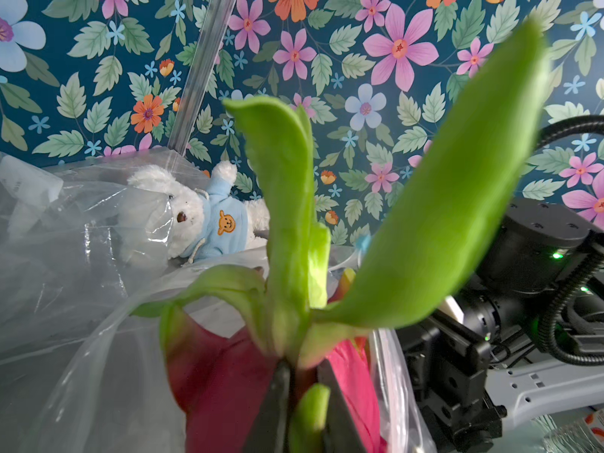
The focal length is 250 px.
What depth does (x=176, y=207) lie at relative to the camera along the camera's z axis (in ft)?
1.21

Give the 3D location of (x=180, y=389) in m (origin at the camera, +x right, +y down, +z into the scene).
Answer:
(-0.053, 0.067, 0.112)

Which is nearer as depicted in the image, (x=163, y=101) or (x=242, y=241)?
(x=242, y=241)

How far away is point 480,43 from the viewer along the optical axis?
1.541 ft

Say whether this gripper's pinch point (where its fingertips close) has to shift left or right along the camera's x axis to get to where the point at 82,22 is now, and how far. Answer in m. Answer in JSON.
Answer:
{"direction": "left", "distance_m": 0.319}

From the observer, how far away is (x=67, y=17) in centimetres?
35.5

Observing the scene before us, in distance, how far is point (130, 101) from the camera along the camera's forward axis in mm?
516

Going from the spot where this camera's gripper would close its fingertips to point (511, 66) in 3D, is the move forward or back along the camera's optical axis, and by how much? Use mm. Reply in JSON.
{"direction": "back", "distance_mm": 48}

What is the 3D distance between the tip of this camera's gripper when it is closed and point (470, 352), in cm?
12.8

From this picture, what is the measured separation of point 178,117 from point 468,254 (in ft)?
2.42

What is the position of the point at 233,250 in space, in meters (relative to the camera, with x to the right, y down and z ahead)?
(-0.119, 0.040, 0.445)

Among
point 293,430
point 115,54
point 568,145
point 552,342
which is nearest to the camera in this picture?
point 293,430

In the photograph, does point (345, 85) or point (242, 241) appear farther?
point (345, 85)

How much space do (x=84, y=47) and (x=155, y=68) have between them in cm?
13.8

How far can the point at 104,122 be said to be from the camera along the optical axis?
0.49 m

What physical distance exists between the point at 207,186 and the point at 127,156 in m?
0.25

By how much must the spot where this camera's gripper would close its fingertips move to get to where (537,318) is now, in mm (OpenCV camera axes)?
(194, 21, 110)

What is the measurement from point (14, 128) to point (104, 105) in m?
0.13

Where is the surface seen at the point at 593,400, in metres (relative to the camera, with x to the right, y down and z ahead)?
(0.360, 0.201, 0.302)

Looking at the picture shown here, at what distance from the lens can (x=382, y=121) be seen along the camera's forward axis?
22.12 inches

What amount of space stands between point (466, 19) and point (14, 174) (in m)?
0.69

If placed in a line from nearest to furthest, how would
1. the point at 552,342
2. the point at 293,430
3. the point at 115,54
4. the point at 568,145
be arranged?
the point at 293,430 < the point at 552,342 < the point at 115,54 < the point at 568,145

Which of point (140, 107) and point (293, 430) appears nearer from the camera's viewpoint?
point (293, 430)

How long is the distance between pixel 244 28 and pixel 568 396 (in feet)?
2.65

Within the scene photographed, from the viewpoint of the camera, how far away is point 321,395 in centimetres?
7.0

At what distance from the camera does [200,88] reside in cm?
62.8

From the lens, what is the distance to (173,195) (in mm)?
378
